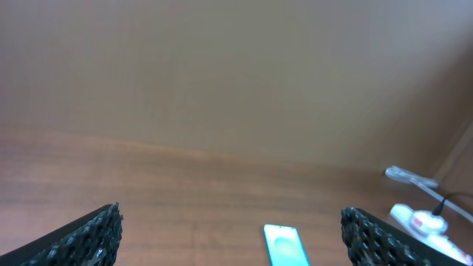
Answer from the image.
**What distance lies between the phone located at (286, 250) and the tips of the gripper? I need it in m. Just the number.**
0.378

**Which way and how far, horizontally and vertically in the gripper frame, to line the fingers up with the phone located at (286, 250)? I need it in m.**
0.087 to the right and 0.298 down

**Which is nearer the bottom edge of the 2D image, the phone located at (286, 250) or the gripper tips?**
the phone located at (286, 250)

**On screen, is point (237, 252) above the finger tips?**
no

